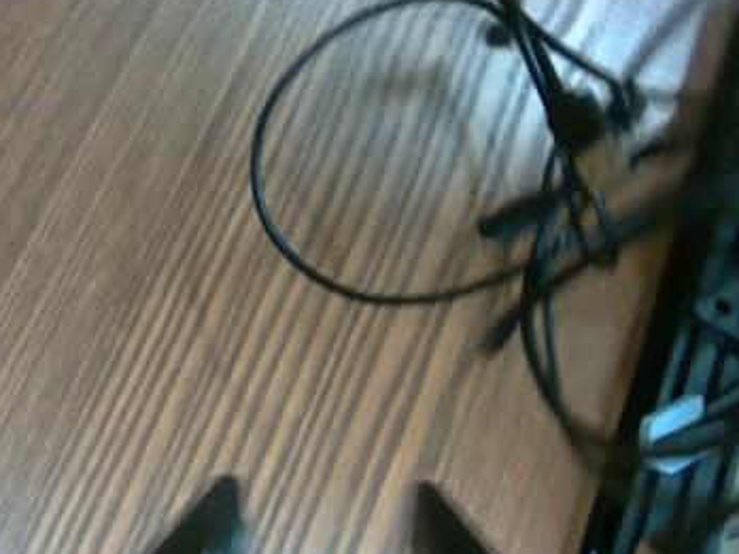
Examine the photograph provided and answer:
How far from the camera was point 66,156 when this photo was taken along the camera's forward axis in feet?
0.801

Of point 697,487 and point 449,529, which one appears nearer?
point 449,529

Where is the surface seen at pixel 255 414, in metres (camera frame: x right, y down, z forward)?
(-0.044, 0.053, 0.266)

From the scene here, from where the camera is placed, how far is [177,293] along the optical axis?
0.257 metres

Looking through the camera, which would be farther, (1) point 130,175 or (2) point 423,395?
(2) point 423,395

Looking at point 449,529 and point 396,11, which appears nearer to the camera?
point 449,529

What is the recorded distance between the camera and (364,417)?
11.17 inches

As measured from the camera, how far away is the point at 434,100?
0.304 metres

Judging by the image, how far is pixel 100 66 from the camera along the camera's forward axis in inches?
9.85

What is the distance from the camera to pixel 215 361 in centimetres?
26.1

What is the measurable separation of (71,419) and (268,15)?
0.174m

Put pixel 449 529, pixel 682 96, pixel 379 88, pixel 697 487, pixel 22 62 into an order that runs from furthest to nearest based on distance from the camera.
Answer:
pixel 682 96, pixel 697 487, pixel 379 88, pixel 22 62, pixel 449 529

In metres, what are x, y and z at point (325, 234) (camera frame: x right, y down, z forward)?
(-0.018, -0.017, 0.281)

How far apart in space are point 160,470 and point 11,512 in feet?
0.168

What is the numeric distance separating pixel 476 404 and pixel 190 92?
17.7 cm

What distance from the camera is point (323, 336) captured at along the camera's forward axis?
0.279 metres

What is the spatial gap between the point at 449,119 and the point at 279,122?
0.256 feet

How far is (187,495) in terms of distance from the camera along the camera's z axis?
0.254 m

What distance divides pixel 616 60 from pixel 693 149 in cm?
6.3

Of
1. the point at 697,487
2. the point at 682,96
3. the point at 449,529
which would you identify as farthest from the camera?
the point at 682,96

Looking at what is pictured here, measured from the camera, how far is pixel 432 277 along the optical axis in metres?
0.299

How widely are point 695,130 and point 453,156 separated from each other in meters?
0.146

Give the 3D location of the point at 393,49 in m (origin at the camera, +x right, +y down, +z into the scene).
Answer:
(0.010, -0.098, 0.298)
